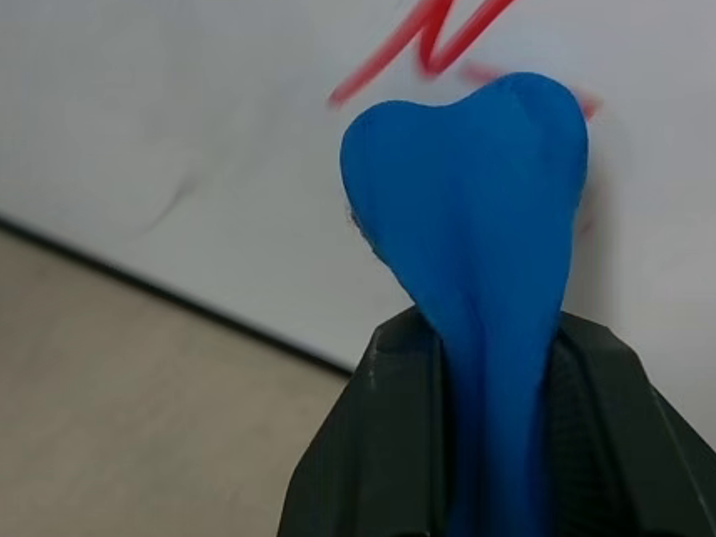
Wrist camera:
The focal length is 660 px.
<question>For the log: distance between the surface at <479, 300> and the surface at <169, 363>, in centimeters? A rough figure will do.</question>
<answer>Looks like 9 cm.</answer>
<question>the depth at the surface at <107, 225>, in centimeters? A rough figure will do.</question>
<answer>Depth: 14 cm.</answer>
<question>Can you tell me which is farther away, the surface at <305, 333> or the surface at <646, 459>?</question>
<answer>Looks like the surface at <305, 333>.</answer>
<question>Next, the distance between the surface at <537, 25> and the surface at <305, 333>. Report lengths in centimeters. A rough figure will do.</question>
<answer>roughly 8 cm</answer>
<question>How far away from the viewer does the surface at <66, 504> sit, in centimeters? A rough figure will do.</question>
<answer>13 cm from the camera.</answer>
